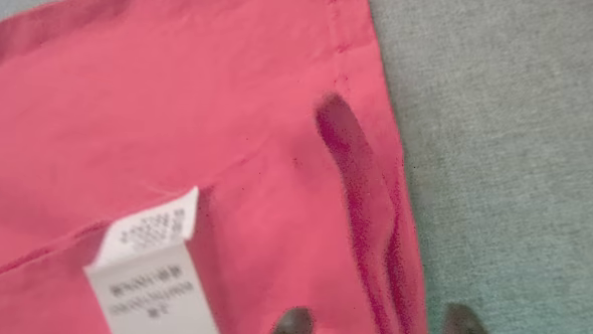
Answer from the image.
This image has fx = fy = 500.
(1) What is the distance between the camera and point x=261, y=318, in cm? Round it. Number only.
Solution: 14
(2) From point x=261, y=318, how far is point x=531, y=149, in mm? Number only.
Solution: 98
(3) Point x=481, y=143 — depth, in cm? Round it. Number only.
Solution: 16
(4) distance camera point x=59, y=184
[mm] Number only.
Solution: 205
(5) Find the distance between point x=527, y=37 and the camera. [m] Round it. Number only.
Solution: 0.18
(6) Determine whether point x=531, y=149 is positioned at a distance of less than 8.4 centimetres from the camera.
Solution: nope
